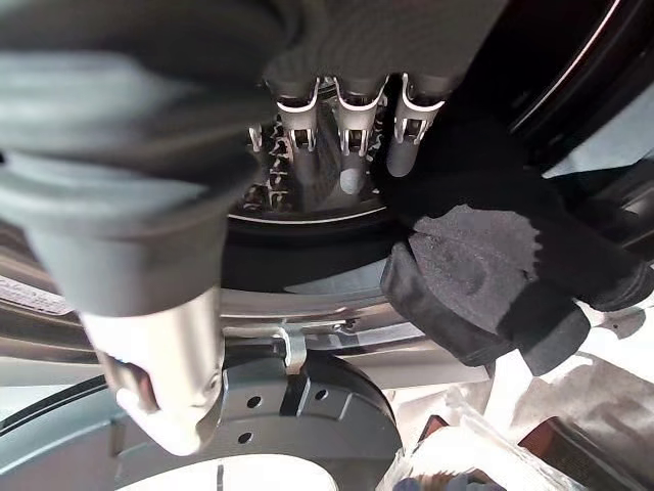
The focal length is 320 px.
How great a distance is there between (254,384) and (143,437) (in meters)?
0.074

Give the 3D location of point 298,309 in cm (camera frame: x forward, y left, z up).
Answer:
(22.8, 0.9, -3.4)

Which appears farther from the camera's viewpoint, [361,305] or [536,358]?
[361,305]

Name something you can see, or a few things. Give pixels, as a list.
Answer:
- dark grey garment [480, 287]

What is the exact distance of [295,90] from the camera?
4.41 inches

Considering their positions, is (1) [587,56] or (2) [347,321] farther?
(2) [347,321]

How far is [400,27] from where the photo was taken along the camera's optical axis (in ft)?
0.217

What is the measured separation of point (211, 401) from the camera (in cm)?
9.2

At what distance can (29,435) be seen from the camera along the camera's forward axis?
0.177 m

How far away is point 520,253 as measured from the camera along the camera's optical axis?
177mm

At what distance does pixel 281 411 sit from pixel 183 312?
0.697 feet

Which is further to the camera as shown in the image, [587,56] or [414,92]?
[587,56]

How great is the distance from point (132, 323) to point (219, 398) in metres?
0.044

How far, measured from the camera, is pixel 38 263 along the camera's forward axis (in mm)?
145

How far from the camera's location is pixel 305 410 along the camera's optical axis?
0.853 feet

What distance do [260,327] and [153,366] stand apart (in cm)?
18.3

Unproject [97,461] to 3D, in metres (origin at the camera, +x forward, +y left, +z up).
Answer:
(0.189, 0.125, -0.117)

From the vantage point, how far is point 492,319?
18.1 centimetres
